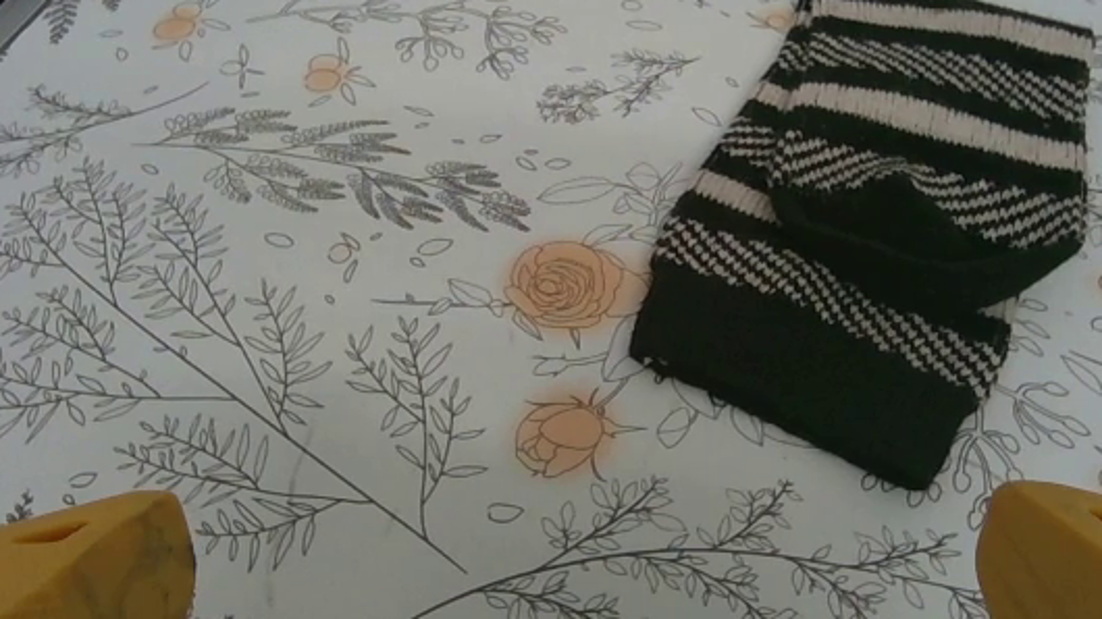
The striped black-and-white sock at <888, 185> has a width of 85mm.
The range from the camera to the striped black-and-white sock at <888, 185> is 204mm.
